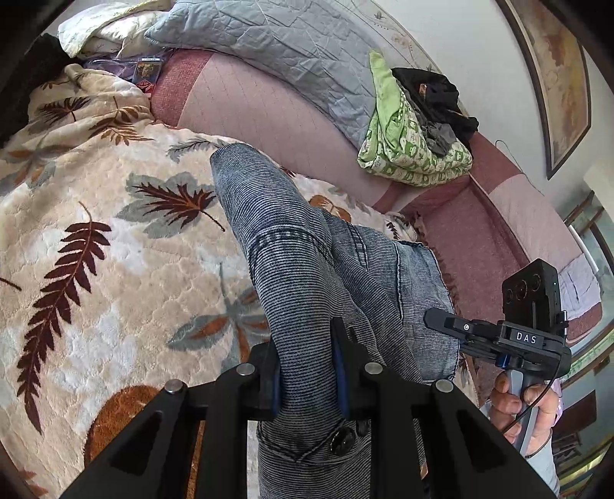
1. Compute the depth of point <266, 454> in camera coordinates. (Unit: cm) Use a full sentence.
From the look of it, point <266, 454> is 7.3 cm from the camera.
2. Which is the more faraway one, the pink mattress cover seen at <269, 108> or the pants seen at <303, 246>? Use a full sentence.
Of the pink mattress cover seen at <269, 108> and the pants seen at <303, 246>, the camera is farther from the pink mattress cover.
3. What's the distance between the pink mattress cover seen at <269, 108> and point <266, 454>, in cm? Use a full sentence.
The actual distance between the pink mattress cover seen at <269, 108> and point <266, 454> is close to 55.3 cm.
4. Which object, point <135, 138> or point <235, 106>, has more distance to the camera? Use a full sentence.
Of point <135, 138> and point <235, 106>, the more distant from the viewpoint is point <235, 106>.
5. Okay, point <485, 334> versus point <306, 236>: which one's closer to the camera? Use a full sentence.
Weighing point <485, 334> against point <306, 236> for camera distance, the nearer is point <306, 236>.
